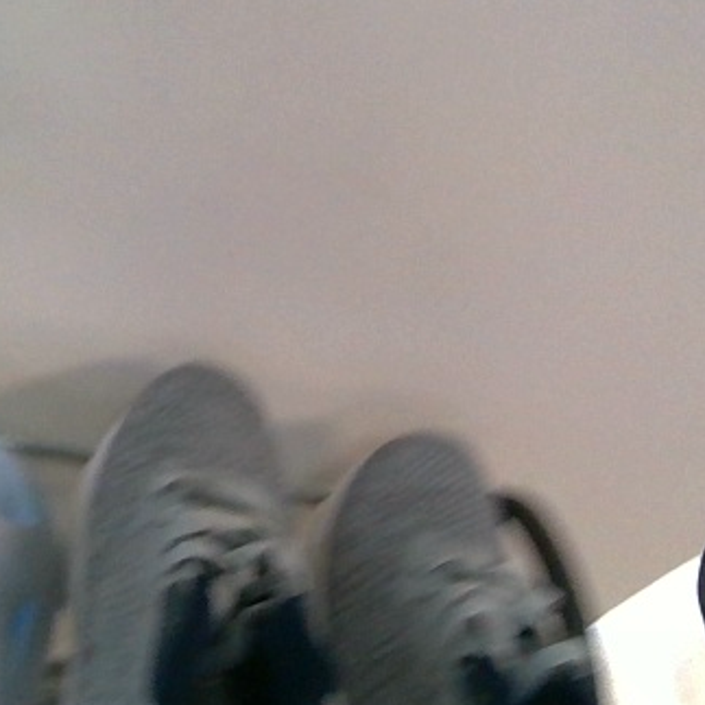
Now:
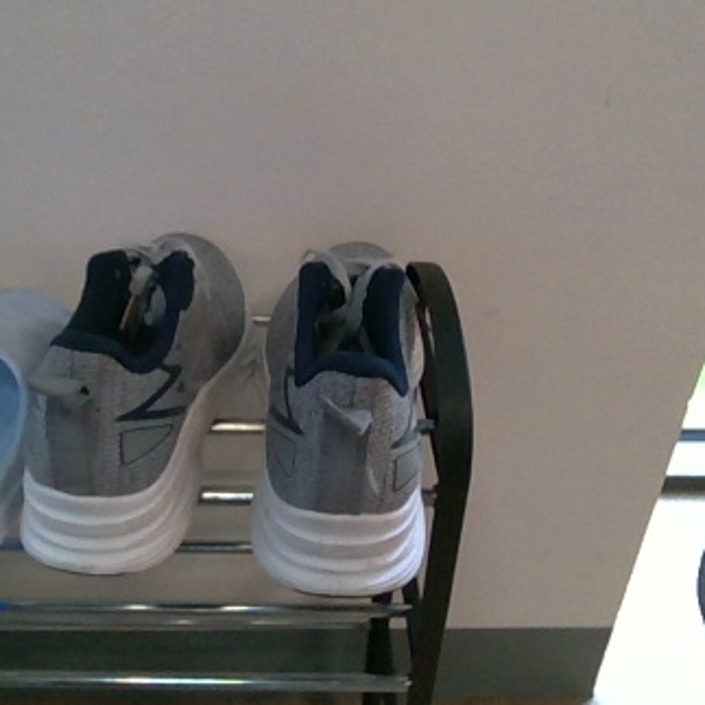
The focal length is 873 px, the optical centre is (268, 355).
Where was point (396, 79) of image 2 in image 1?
[377, 287]
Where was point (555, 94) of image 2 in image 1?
[568, 362]
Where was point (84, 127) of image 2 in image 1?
out of view
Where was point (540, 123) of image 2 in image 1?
[533, 385]
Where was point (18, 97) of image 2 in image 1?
out of view
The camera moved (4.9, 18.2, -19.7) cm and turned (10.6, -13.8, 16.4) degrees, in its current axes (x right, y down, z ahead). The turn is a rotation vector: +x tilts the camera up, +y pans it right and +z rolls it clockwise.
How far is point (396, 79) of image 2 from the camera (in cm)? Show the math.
Match in image 1: (377, 287)
Lens distortion: small
With the camera's turn undone = (377, 287) rotated by (-10.6, 13.8, -16.4) degrees = (597, 387)
Shift in y = 387 − 79 = 308 px
Pixels from centre = 387 − 355 = 32 px
Depth = (focal length × move down − pixels from centre × move ahead) / shift = (873 × 18.2 − 32 × (-19.7)) / 308 = (15888.6 − (-630.4)) / 308 = 16519 / 308 = 53.6 cm
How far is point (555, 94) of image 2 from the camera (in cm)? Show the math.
Match in image 1: (568, 362)
Lens distortion: small
With the camera's turn undone = (568, 362) rotated by (-10.6, 13.8, -16.4) degrees = (844, 405)
Shift in y = 405 − 94 = 311 px
Pixels from centre = 405 − 355 = 50 px
Depth = (focal length × move down − pixels from centre × move ahead) / shift = (873 × 18.2 − 50 × (-19.7)) / 311 = (15888.6 − (-985)) / 311 = 16873.6 / 311 = 54.3 cm
